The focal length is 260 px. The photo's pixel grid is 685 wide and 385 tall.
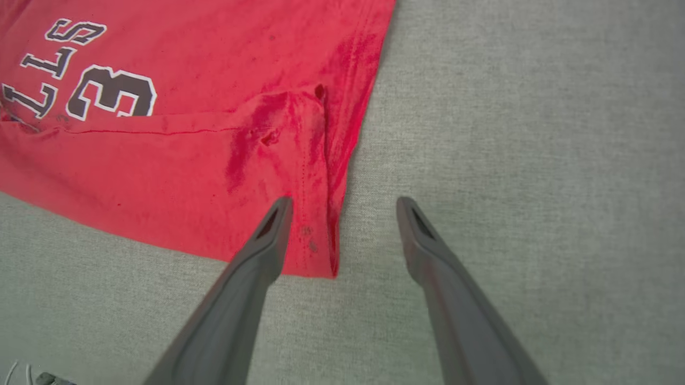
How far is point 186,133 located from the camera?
158mm

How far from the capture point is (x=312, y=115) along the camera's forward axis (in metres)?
0.14

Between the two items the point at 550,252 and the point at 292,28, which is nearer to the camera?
the point at 550,252

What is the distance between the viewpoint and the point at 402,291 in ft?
0.45

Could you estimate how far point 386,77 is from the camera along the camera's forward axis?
0.494 ft

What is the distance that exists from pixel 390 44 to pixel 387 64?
0.01 m

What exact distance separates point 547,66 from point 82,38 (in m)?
0.33

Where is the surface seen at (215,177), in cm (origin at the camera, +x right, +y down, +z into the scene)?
(-7.3, -0.6, 15.2)

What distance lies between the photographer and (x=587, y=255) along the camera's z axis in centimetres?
12.4

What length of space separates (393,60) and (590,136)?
112 mm

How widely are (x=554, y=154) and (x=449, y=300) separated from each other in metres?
0.12

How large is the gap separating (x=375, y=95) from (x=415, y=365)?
148 mm

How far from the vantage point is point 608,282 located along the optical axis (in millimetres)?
121

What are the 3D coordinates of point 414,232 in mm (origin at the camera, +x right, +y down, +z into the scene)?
(24, 15, 86)

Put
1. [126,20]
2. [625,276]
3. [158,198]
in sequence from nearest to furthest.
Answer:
[625,276] < [158,198] < [126,20]

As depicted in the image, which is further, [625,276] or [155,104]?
[155,104]

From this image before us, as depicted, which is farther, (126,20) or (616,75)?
(126,20)

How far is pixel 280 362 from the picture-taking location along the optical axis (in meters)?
0.14

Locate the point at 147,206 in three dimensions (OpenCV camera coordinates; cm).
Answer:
(-12.1, 1.1, 16.0)

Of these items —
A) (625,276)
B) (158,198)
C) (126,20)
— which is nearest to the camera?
(625,276)

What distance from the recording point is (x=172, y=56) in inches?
6.99

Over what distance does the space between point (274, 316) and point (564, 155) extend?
0.18 metres

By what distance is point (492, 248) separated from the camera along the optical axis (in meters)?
0.13
